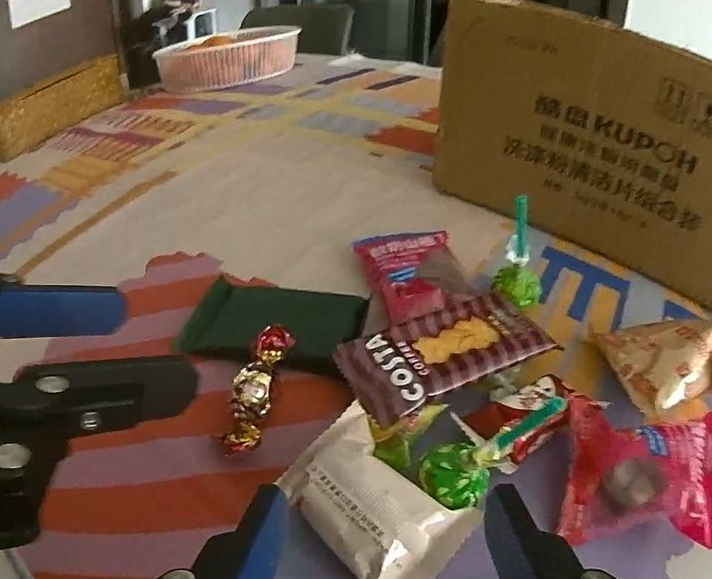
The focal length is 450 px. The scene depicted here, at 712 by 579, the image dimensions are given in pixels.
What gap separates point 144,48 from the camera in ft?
2.48

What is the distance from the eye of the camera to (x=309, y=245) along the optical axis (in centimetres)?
28.1

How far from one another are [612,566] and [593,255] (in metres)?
0.21

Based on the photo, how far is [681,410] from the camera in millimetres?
176

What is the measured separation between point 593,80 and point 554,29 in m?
0.04

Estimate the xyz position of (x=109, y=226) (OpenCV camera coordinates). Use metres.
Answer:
(-0.195, -0.058, 0.323)

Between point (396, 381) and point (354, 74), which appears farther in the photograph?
point (354, 74)

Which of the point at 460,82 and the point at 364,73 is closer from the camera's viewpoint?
the point at 460,82

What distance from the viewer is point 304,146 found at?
0.41 metres

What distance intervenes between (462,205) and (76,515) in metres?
0.30

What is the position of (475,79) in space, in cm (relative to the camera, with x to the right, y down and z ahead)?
(7.2, -13.7, 26.2)

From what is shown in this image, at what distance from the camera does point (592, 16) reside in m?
1.17

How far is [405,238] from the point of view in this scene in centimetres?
25.3

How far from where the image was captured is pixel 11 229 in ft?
1.15

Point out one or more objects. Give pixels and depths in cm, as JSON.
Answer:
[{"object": "Costa coffee packet", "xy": [439, 357], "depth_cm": 17.9}, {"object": "beige triangular packet", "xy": [666, 366], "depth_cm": 16.0}, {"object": "white packet", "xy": [379, 519], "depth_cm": 12.2}, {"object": "pink basket", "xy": [232, 57], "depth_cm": 61.8}, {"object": "brown cardboard box", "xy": [614, 152], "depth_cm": 22.9}, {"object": "woven tray", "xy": [48, 104], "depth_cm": 58.1}]

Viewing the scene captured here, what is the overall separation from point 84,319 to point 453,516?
147 mm

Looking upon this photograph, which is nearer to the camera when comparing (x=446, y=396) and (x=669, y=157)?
(x=446, y=396)

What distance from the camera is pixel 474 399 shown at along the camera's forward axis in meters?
0.18
